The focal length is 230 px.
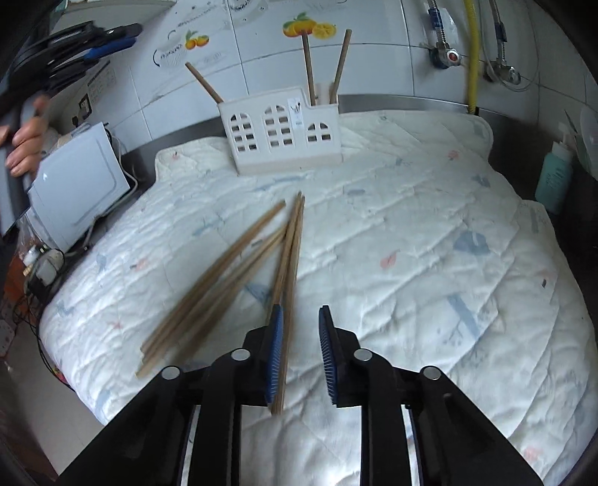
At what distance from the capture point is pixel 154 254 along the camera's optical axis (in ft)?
0.86

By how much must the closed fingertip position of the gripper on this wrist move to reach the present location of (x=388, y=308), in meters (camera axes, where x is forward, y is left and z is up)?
(0.029, -0.066, -0.003)

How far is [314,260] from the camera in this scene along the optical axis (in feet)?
0.69

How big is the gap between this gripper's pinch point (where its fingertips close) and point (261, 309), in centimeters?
6.0

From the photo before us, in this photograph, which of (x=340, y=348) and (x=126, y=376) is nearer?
(x=340, y=348)

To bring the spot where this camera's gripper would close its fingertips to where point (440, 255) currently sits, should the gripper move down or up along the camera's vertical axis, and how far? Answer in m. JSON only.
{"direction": "up", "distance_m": 0.035}

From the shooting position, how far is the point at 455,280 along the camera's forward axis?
16.0 centimetres

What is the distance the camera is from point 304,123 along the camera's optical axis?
31.5 cm

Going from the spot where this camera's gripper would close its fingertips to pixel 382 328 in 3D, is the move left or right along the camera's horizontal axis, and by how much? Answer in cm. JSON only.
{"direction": "right", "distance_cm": 5.8}

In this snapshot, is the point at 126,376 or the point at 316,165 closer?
the point at 126,376

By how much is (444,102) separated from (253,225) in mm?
406

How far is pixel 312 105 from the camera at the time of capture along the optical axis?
0.973ft

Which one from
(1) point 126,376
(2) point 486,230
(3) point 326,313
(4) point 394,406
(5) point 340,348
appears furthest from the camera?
(2) point 486,230

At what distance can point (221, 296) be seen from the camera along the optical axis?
0.19 meters

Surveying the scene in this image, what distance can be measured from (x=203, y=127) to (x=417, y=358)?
0.56 metres

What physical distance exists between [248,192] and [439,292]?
0.29 metres

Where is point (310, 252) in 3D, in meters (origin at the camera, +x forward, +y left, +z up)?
(0.218, -0.012, 0.002)

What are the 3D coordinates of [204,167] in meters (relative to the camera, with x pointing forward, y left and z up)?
(0.474, 0.217, 0.201)

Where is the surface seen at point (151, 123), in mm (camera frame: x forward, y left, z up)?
(463, 403, 361)

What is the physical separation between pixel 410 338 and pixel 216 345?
0.466 feet

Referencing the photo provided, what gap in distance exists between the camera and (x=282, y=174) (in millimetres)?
367

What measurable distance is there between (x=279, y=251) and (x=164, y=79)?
54.5cm

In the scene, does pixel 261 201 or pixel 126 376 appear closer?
pixel 126 376

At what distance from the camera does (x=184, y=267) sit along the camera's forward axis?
0.765 feet

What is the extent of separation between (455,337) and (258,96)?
37.8 cm

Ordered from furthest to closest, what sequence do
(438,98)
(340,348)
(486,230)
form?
(438,98) → (486,230) → (340,348)

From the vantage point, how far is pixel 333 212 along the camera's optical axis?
0.26m
